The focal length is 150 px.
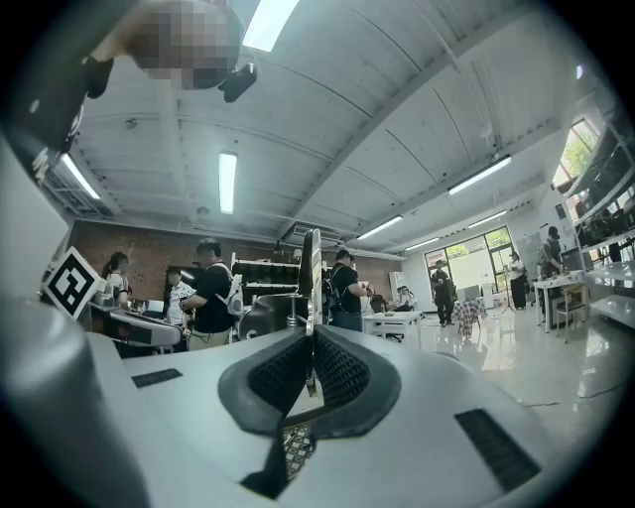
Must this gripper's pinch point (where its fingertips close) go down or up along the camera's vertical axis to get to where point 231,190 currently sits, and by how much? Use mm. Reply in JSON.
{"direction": "up", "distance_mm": 832}

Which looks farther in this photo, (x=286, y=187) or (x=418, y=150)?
(x=286, y=187)

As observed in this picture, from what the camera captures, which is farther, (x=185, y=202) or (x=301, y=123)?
(x=185, y=202)

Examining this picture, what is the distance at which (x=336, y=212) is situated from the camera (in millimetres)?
3128

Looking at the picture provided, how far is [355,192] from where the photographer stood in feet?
8.246

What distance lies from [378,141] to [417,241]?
12.429 feet

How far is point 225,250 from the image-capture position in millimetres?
3046

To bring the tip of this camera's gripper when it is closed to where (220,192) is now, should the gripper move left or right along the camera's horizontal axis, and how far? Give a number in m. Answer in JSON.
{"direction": "left", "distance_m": 1.229}

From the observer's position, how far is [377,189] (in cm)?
240.3

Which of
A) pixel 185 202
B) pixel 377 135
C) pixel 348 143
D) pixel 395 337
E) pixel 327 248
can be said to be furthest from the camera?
pixel 327 248

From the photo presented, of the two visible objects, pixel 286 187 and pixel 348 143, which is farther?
pixel 286 187

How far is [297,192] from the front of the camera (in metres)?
2.450

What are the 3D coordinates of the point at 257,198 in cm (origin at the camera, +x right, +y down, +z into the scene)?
(-103.6, -93.7, 250.8)

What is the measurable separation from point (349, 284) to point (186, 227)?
3475 millimetres

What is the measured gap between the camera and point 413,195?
254.5cm

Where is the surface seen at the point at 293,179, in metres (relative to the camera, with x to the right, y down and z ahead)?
(-0.337, -1.095, 2.133)

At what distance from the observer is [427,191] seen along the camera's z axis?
7.734 feet

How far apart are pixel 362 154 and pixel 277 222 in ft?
7.663

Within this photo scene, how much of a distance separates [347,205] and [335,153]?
4.221ft

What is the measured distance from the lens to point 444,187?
205.7cm

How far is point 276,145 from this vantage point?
155.2 centimetres

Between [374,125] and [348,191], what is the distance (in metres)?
1.303

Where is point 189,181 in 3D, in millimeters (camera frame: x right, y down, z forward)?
(-1982, -1103, 1812)

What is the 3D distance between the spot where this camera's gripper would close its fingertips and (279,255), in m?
3.162

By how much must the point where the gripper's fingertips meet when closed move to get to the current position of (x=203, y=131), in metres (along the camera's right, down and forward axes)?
(-1.244, -1.400, 1.069)

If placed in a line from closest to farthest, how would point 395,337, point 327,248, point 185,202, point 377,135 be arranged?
point 377,135 → point 185,202 → point 395,337 → point 327,248

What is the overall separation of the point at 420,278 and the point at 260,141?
5.738 metres
